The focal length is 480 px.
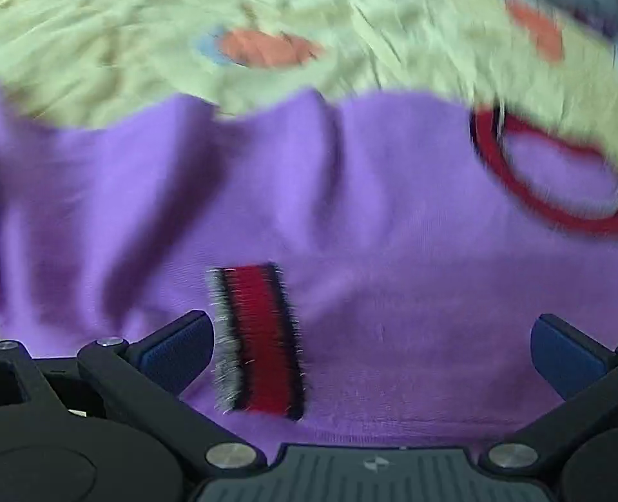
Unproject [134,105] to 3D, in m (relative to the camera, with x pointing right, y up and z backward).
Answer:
(-0.104, 0.082, -0.259)

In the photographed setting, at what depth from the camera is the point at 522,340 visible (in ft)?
0.74

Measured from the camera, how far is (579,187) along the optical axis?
0.31 meters

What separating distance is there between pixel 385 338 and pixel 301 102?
142 millimetres

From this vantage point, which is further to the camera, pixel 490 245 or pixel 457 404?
pixel 490 245

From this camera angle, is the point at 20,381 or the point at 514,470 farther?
the point at 20,381

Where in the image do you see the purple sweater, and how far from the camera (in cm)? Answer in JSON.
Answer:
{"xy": [381, 223], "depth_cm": 24.8}

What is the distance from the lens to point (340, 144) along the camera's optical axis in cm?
26.8

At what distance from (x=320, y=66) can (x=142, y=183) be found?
0.573 feet

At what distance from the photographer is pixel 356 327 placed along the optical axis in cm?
21.2

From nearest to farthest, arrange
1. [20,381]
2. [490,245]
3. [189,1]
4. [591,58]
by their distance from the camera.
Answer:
1. [20,381]
2. [490,245]
3. [189,1]
4. [591,58]

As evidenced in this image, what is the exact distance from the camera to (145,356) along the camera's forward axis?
10.5cm

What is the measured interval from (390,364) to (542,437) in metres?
0.14

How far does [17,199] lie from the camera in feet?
0.59

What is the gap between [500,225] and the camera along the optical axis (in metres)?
0.27

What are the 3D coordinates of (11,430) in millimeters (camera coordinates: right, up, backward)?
(-49, -30, -63)

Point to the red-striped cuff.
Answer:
(258,339)

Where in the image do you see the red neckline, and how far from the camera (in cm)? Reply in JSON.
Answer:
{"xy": [555, 172], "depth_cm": 31.8}

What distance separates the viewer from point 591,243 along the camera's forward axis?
0.925 feet

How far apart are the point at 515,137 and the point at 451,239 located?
0.13 m
